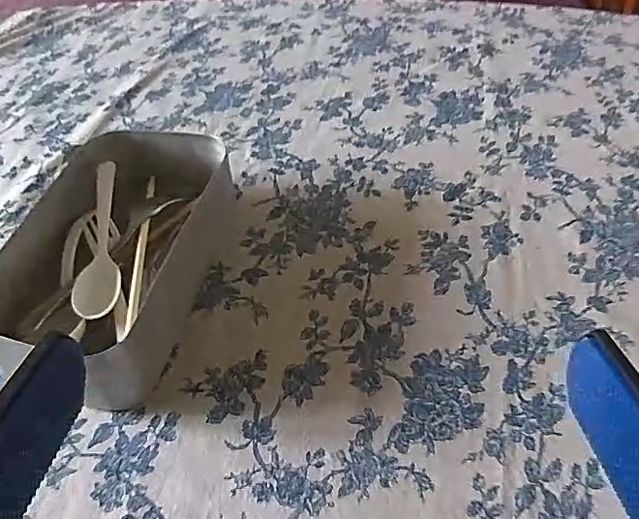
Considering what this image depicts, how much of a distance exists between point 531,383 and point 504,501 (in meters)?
0.076

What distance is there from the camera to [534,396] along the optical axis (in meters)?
0.319

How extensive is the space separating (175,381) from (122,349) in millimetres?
55

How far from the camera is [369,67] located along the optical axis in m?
0.610

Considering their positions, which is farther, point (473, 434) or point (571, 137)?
point (571, 137)

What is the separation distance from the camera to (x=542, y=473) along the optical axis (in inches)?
11.21

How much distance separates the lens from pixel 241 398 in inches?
13.21

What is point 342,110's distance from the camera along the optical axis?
1.797 feet

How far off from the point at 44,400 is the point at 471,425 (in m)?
0.257

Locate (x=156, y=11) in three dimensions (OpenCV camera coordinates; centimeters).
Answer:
(-23.9, -35.3, 78.5)

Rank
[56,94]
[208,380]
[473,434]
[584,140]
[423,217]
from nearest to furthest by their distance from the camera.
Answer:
[473,434], [208,380], [423,217], [584,140], [56,94]

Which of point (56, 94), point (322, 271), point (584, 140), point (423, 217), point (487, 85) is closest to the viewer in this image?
point (322, 271)

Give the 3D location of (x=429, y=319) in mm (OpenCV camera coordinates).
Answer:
(68, 38, 368)

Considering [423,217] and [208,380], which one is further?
[423,217]

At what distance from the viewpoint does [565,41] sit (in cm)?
63.8

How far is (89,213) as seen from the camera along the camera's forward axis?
44.7 centimetres

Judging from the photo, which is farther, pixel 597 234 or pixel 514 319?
pixel 597 234

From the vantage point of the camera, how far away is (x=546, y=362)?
1.099 feet

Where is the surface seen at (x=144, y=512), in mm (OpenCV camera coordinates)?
(-90, 135, 285)

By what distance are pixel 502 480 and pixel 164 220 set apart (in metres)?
0.290

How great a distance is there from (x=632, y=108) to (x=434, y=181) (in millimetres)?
245

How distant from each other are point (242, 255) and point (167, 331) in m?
0.092

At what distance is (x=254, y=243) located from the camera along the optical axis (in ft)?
1.404
